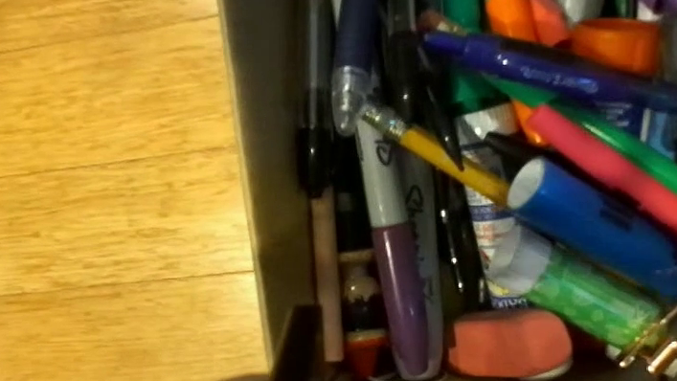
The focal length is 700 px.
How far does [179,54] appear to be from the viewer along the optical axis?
2.566 ft

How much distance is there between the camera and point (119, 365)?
0.821 m

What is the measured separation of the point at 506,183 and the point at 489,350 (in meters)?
0.056

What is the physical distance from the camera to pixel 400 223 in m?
0.222

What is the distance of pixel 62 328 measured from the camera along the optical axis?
83.4 centimetres

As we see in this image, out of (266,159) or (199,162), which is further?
(199,162)

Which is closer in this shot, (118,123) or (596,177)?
(596,177)

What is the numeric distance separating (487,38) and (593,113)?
40 millimetres

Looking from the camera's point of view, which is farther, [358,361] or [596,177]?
[358,361]

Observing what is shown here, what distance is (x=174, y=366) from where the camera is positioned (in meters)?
0.806

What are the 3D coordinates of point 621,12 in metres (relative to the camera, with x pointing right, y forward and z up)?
(0.093, 0.230, 0.058)

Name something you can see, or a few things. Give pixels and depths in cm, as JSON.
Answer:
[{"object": "brown box", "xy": [261, 114], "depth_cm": 20.1}]

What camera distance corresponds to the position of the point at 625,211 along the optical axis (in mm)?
209

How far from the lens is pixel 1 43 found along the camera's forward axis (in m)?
0.830

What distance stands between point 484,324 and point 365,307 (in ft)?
0.132

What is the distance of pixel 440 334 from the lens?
233 millimetres

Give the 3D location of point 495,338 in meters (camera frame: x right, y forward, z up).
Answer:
(0.052, 0.227, -0.049)
